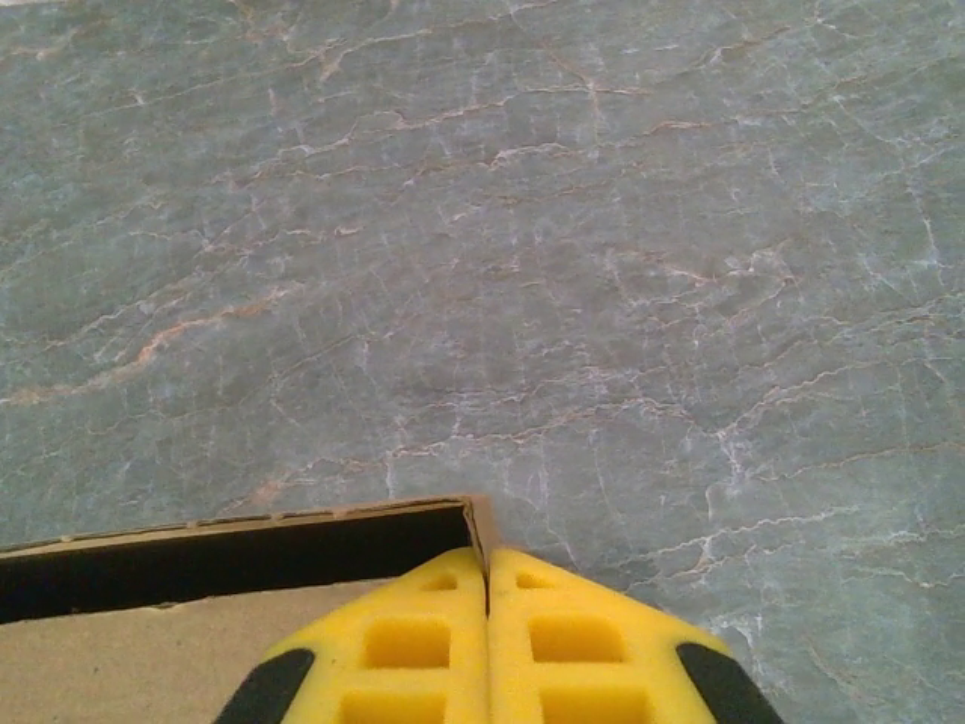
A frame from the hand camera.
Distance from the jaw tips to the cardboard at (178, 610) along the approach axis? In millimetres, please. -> 14 millimetres.
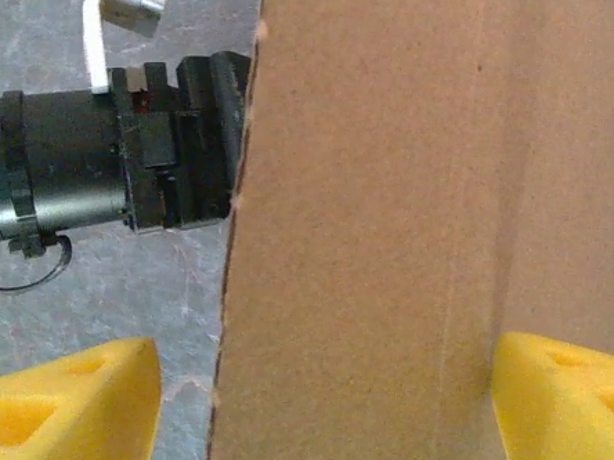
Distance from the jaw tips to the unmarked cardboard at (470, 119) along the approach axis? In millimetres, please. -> 17 millimetres.
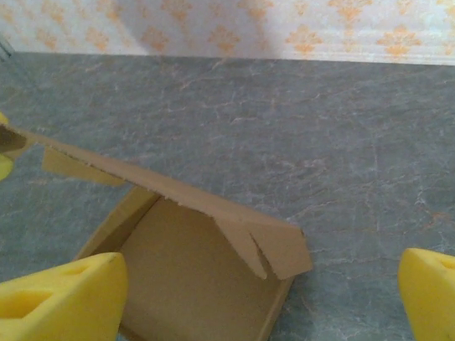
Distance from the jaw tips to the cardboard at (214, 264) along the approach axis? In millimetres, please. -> 180 millimetres.
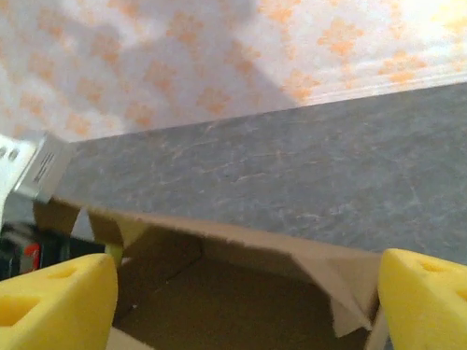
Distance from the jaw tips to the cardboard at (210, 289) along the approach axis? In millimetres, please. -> 164 millimetres.
